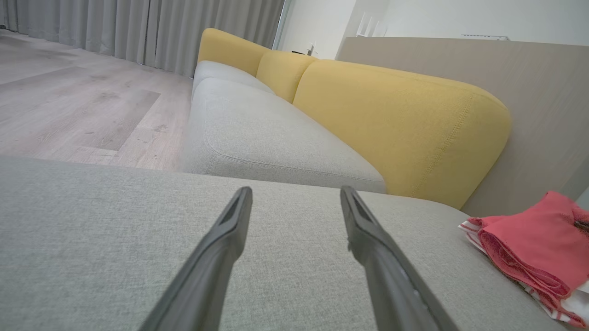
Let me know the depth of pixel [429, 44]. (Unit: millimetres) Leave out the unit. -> 1023
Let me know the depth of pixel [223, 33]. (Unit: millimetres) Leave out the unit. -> 2312
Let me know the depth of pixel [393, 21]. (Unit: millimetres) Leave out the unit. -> 1580
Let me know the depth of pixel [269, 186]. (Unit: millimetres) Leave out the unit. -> 333
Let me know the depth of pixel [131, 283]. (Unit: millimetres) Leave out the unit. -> 134
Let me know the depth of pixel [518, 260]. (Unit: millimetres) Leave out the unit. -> 282
